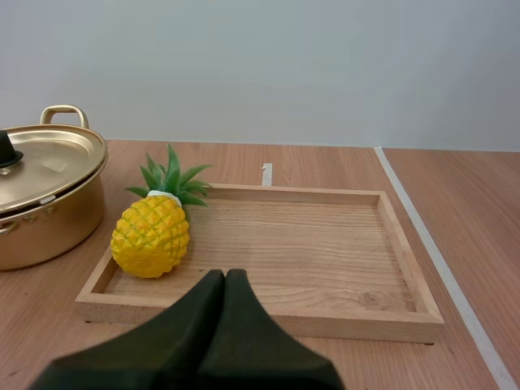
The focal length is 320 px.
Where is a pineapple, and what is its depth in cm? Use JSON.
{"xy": [150, 237], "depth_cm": 22.7}
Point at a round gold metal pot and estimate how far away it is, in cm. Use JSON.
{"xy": [41, 229], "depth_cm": 25.8}
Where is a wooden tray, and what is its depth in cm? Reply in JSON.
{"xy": [327, 257], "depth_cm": 28.2}
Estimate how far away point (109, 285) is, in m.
0.254
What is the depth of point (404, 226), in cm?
32.9
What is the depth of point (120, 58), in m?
0.416
